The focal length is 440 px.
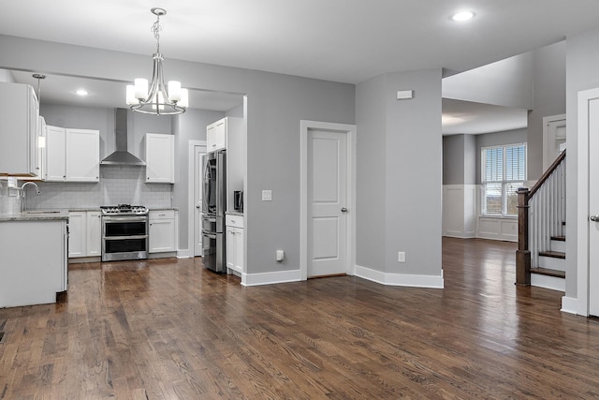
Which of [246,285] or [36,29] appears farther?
[246,285]

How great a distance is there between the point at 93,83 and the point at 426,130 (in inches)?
174

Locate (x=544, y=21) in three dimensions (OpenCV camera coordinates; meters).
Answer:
(2.10, -1.53, 3.75)

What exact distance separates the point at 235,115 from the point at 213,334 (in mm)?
4739

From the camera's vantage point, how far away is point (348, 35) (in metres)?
4.13

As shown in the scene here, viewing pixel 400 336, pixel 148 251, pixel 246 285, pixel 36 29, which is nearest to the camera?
pixel 400 336

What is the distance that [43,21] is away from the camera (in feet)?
12.3

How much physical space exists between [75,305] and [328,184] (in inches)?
128

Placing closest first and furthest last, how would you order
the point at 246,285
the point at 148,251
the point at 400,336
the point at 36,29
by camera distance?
the point at 400,336, the point at 36,29, the point at 246,285, the point at 148,251

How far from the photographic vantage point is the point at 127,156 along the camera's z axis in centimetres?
742

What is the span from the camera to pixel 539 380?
8.21 ft

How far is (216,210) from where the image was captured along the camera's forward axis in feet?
19.9

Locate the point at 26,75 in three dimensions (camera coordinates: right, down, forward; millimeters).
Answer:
(-3427, -1564, 5504)

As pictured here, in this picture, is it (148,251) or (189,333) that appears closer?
(189,333)

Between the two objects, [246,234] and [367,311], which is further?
[246,234]

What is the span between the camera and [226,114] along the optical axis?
25.5ft

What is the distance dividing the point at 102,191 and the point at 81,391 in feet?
19.1

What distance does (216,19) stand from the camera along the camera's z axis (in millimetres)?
3732

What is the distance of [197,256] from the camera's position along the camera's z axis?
7645 mm

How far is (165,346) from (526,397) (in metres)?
2.28

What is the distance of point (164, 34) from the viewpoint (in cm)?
406

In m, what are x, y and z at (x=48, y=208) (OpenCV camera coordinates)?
(-4.16, 0.14, 7.25)

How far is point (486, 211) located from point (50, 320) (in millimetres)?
10158
